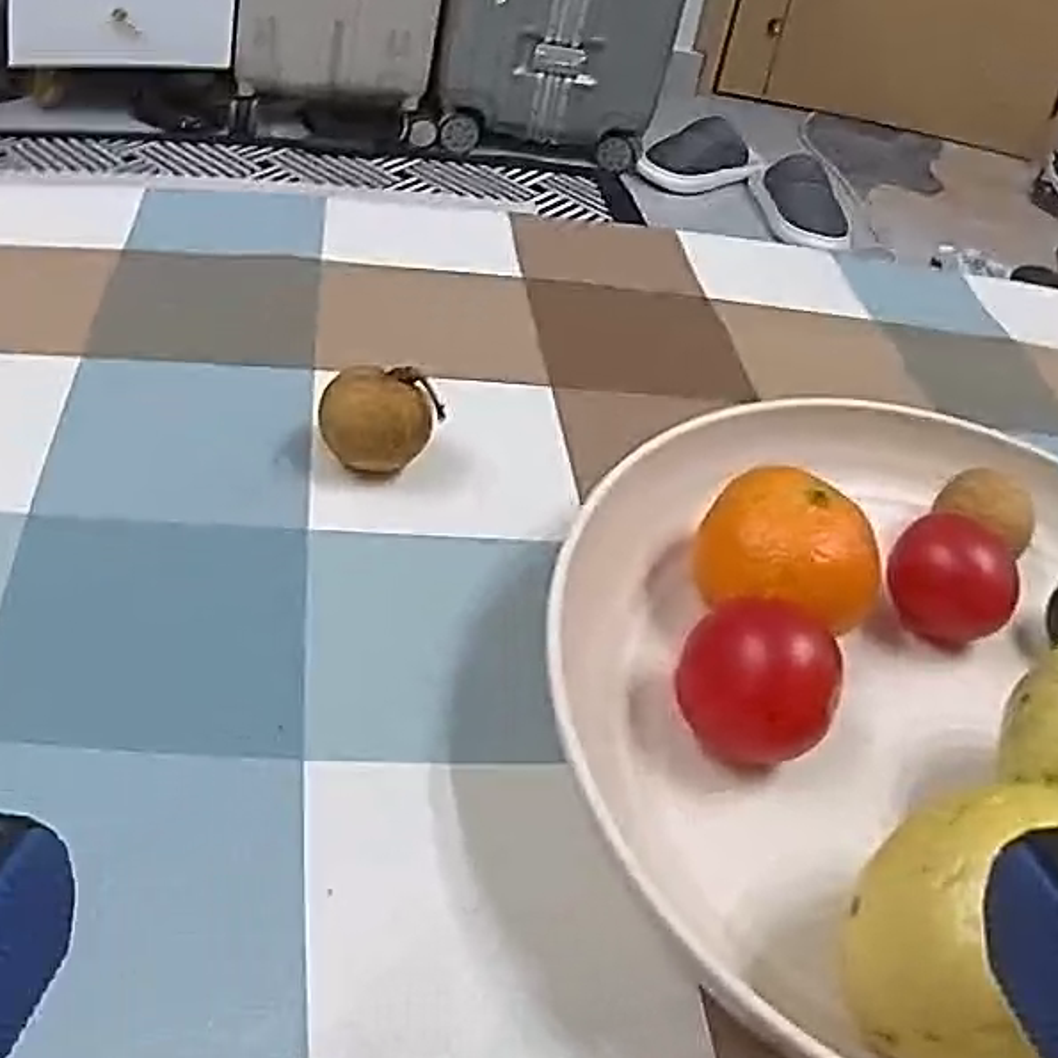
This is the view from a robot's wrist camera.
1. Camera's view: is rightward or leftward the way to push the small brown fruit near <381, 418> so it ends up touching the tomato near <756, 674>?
rightward
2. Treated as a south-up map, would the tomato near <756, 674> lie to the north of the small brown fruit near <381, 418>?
yes
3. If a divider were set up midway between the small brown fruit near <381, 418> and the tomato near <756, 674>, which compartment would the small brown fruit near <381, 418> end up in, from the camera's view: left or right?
left
